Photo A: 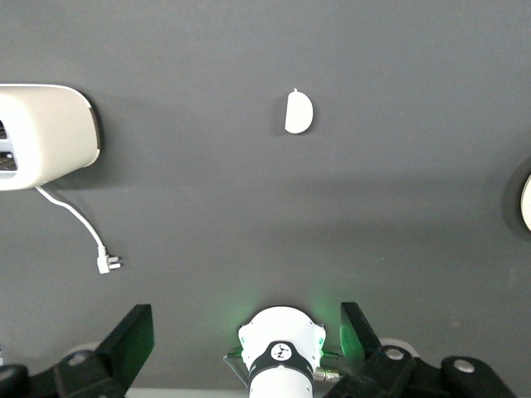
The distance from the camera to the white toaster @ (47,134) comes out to 427mm.
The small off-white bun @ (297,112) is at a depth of 508mm.
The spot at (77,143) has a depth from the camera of 492mm.
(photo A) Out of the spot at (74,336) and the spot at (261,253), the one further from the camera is the spot at (74,336).
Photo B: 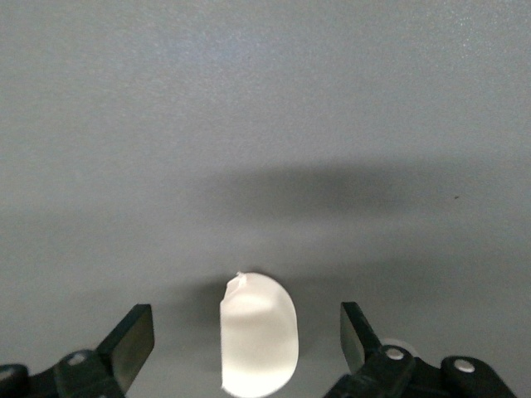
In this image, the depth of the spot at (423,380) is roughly 100mm.
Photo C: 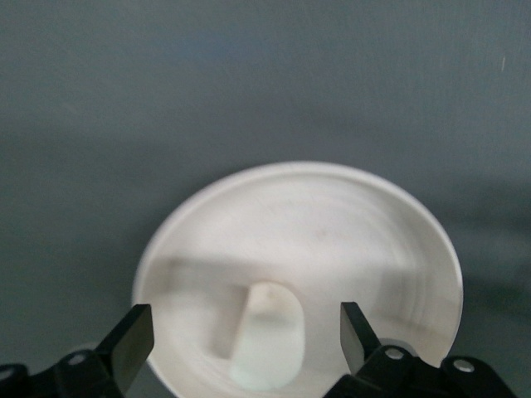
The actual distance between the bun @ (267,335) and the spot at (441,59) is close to 191mm.
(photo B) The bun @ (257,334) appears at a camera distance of 176mm.
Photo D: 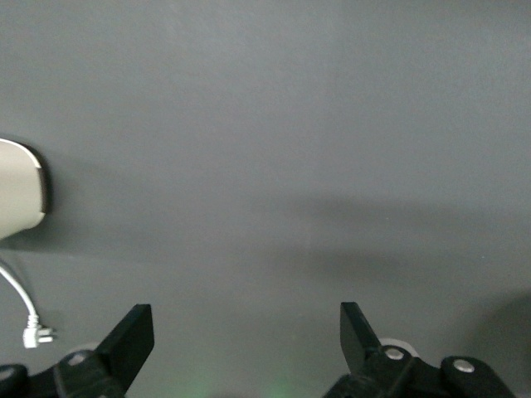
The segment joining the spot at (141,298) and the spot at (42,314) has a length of 188mm.
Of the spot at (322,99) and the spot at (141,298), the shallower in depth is the spot at (322,99).
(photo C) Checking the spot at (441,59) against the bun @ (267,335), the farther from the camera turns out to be the bun @ (267,335).
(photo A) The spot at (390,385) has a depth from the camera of 89mm.
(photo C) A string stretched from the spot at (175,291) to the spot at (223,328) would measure 43mm.
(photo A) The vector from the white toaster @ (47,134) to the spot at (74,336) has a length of 538mm.
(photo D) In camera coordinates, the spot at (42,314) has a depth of 561mm.
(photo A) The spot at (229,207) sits 604mm from the camera.
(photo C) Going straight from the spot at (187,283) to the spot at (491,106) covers 210mm.
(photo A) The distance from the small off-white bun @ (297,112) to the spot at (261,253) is 281mm.
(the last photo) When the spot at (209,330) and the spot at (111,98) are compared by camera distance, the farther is the spot at (209,330).
